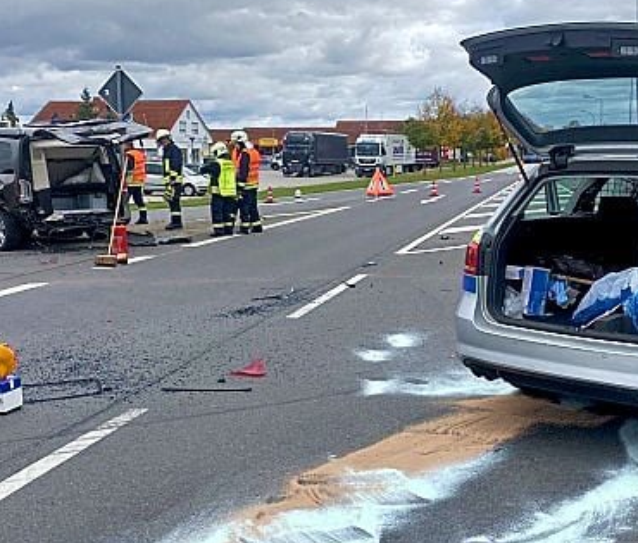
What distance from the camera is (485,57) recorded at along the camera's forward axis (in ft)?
19.3

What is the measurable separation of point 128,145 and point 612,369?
13258mm

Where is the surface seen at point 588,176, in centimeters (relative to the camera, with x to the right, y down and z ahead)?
(156, -55, 615)

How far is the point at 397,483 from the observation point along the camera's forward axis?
5.16 m

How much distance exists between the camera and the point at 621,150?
597cm

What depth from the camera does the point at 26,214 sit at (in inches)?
670

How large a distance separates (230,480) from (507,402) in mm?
2149

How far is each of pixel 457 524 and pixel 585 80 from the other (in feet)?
8.77

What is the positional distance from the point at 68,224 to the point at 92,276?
3.70 m

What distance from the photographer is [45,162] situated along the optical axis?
17.3m

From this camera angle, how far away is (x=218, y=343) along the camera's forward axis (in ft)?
29.6

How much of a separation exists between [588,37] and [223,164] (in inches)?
565

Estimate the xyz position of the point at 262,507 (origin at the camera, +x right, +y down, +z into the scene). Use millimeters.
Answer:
(-252, 1066, 4860)

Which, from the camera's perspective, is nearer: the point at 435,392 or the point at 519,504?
the point at 519,504

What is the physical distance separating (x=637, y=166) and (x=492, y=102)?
94 cm

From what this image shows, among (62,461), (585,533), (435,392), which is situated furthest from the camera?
(435,392)

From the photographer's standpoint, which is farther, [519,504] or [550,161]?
[550,161]

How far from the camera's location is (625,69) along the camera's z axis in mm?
5716

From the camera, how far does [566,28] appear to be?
5421 millimetres

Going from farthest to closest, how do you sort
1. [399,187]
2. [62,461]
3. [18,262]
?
[399,187]
[18,262]
[62,461]

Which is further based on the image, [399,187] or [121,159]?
[399,187]

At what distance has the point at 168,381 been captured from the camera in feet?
24.9

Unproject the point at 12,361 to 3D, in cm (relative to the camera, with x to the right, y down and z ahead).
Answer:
(-189, 55, 669)
